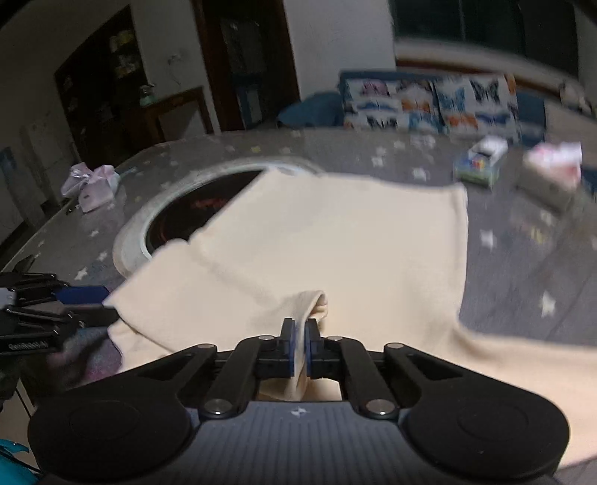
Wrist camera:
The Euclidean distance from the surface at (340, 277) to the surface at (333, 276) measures 0.5 cm.
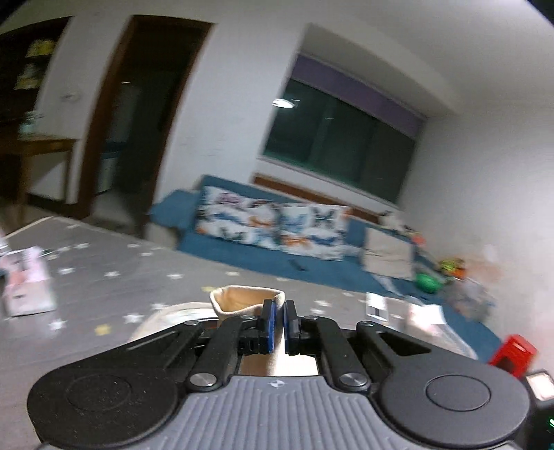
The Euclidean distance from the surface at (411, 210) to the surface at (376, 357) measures 347.6 cm.
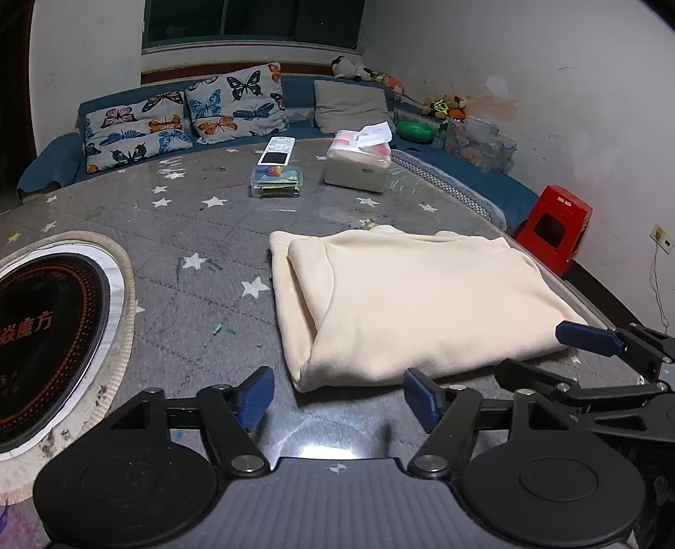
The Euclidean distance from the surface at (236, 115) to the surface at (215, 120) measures 13.6 cm.
